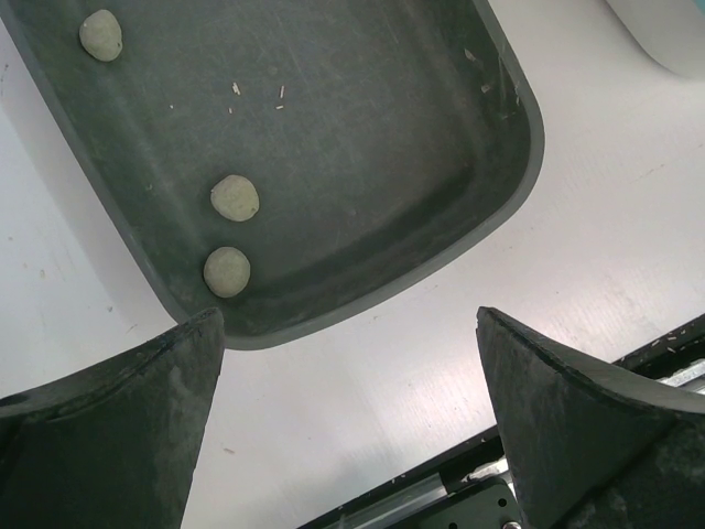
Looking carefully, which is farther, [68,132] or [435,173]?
[435,173]

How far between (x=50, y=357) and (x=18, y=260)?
0.254ft

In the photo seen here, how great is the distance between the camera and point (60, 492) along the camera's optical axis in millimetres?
67

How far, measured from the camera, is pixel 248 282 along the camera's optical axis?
0.311 meters

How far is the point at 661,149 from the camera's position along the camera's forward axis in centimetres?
31.1

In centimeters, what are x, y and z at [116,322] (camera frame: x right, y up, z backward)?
(-18.1, -4.3, -32.1)

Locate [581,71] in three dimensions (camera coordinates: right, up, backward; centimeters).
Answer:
(16.4, 14.2, -31.0)

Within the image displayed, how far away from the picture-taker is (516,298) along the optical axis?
12.44 inches

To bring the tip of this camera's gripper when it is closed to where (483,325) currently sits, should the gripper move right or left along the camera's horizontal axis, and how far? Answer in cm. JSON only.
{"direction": "right", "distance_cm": 4.5}

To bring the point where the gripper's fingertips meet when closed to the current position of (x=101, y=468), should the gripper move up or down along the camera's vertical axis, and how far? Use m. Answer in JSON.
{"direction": "down", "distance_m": 0.018}

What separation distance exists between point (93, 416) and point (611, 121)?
357 millimetres

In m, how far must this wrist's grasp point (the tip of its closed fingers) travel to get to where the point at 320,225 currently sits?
0.173

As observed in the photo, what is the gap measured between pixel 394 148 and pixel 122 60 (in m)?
0.211

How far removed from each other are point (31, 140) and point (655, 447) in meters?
0.404

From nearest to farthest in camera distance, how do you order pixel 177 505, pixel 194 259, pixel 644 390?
pixel 644 390 → pixel 177 505 → pixel 194 259

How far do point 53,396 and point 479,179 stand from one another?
281 mm

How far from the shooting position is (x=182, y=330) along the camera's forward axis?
0.121 metres

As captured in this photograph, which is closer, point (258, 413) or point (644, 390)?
point (644, 390)

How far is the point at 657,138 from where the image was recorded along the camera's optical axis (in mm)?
311

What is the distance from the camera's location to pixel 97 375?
3.49 inches

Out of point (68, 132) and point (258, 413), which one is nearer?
point (68, 132)

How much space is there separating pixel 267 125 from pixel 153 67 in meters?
0.094

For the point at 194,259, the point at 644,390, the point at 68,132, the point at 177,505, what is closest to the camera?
the point at 644,390

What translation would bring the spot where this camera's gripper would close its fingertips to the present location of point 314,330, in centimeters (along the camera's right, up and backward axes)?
(-2.2, -2.0, -10.7)

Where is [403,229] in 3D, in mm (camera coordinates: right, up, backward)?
(34, 26, -309)

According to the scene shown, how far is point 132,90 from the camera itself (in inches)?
12.33

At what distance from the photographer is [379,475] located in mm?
322
